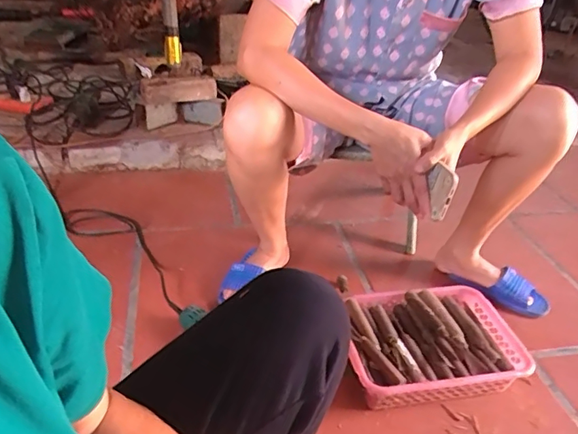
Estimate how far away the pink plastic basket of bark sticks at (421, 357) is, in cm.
92.1
